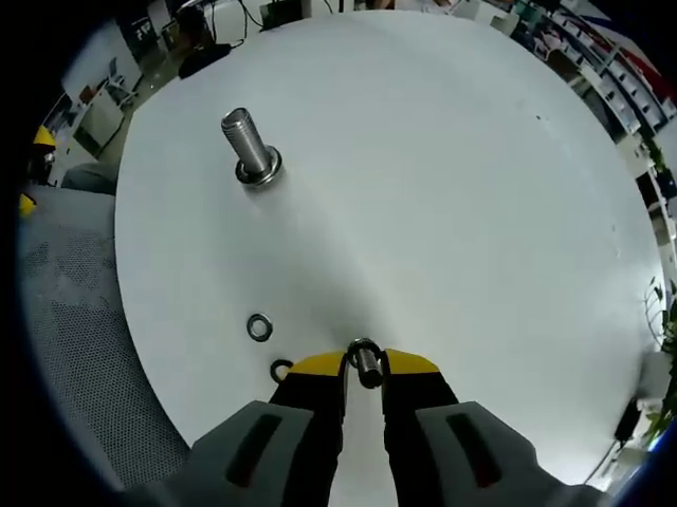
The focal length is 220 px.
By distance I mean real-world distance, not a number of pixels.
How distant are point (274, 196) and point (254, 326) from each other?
0.315ft

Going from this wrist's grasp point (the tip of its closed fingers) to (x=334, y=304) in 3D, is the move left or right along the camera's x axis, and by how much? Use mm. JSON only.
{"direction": "left", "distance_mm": 24}

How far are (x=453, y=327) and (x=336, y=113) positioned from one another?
0.209 metres

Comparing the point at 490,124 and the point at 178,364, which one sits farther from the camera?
the point at 490,124

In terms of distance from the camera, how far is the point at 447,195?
163 mm

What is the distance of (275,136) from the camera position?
0.174 m

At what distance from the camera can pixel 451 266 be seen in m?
0.149

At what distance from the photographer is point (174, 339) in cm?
12.8

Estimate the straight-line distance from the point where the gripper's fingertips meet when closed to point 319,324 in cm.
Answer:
3.6

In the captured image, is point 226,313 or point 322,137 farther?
point 322,137

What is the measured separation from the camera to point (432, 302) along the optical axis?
143 millimetres

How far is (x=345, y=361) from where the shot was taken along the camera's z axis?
9.4 centimetres

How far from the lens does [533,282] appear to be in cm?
14.8

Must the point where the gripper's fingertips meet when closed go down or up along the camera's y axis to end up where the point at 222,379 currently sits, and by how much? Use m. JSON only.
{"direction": "down", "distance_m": 0.038}

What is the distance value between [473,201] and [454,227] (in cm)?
3.4

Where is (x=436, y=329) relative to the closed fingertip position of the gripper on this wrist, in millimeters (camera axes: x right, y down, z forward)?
(45, -4, 11)

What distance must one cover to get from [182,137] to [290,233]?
20.1 cm

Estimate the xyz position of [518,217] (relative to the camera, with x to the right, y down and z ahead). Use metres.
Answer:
(0.151, -0.033, 0.163)

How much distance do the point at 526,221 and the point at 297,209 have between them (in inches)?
7.94

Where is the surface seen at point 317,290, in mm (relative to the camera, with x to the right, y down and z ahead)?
(-23, 25, 143)

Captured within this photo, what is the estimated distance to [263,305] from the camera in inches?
5.48

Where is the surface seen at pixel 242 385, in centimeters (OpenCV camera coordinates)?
(-7.9, 9.4, 12.4)

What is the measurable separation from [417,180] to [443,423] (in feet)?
0.531

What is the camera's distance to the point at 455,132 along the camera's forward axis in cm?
18.3
